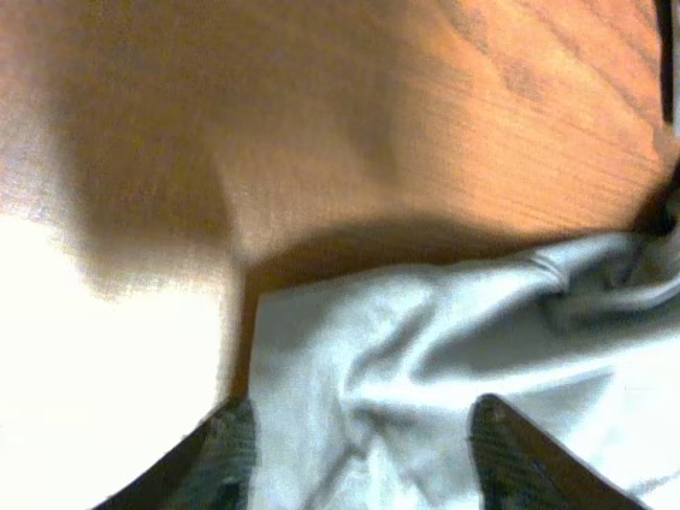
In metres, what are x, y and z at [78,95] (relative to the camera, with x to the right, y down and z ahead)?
(-0.058, -0.035, 0.105)

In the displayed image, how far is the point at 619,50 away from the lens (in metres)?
0.16

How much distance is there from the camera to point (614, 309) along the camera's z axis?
182mm

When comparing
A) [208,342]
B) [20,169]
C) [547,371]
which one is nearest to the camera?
[20,169]

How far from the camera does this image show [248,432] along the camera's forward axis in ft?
0.30

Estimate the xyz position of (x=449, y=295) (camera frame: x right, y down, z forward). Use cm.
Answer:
(3.7, 1.3, 15.2)

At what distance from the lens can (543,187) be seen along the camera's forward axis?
16.1 centimetres

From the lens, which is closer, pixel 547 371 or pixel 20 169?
pixel 20 169

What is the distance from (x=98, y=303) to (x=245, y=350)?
41mm

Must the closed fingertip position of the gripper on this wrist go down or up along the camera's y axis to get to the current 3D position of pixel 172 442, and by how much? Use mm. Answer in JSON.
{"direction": "down", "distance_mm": 21}

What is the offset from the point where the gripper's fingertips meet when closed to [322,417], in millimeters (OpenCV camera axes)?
(-10, 18, 52)

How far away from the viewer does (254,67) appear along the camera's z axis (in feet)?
0.38

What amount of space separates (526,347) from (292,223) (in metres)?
0.10

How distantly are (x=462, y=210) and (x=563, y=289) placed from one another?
0.06 meters

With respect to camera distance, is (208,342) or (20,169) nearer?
(20,169)

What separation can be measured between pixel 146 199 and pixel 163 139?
0.01m

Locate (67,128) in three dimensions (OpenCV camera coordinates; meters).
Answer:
(-0.061, -0.028, 0.106)

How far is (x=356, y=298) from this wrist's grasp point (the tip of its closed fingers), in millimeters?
50

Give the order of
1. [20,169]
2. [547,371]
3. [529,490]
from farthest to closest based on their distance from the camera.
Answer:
[547,371] → [20,169] → [529,490]

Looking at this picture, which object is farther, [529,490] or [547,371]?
[547,371]

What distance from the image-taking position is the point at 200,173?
0.389 ft

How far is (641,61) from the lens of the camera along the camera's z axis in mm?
161

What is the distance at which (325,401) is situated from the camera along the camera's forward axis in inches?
5.74

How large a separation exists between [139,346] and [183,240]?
0.03 meters

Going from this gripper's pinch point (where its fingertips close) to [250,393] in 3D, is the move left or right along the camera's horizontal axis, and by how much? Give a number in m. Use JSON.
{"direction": "left", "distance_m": 0.031}

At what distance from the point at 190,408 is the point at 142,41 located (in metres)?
0.10

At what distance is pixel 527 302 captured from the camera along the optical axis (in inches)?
6.68
